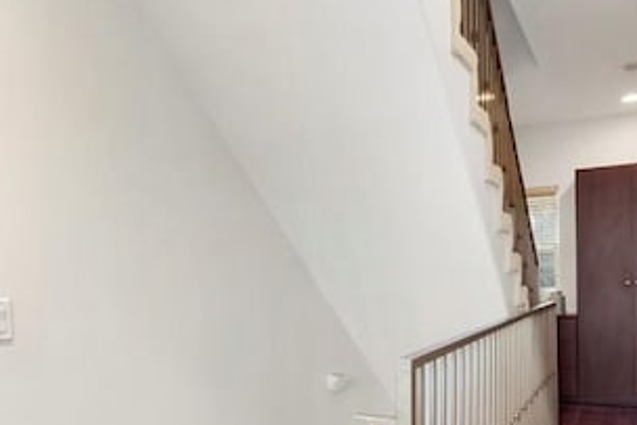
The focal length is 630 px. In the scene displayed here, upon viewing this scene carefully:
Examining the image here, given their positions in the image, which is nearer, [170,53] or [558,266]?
[170,53]

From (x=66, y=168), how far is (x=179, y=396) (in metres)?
1.00

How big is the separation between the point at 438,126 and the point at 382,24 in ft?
1.56

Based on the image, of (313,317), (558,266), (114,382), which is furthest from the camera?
(558,266)

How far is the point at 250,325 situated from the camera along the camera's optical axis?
2.91 meters

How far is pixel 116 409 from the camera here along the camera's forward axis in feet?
7.07

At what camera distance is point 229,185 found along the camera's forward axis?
284cm

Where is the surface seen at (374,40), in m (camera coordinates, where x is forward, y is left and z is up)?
(2.36, -0.20, 0.62)

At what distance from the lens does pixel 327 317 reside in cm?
348

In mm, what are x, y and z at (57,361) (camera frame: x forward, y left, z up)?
(1955, 838, -480)

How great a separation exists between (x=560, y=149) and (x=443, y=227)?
3.64m

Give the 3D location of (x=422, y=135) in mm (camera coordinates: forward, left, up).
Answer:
(2607, -418, 306)

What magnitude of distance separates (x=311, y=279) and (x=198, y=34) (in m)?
1.43

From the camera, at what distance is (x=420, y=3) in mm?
2188

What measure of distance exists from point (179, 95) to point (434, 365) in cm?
156

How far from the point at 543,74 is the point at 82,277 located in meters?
3.89

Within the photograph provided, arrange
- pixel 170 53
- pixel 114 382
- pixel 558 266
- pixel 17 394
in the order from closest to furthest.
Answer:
pixel 17 394 → pixel 114 382 → pixel 170 53 → pixel 558 266

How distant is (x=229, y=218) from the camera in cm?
283

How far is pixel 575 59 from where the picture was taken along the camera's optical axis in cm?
453

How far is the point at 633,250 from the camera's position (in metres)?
5.27

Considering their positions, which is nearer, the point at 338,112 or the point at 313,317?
the point at 338,112

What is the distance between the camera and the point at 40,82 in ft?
6.52

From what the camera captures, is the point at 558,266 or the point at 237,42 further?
the point at 558,266
